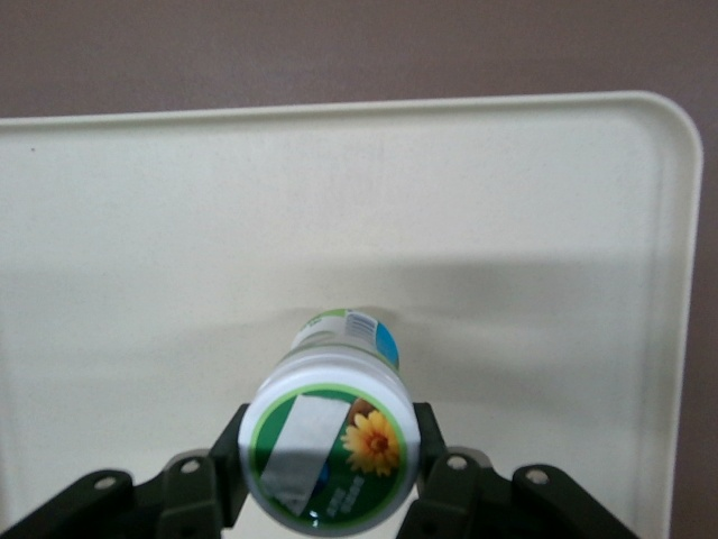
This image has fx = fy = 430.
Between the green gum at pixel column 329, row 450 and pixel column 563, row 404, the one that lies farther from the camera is pixel column 563, row 404.
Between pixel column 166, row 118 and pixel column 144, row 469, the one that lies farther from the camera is pixel column 144, row 469.
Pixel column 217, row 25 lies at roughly 0.211 metres from the camera.
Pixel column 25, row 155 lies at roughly 0.224 metres from the camera.
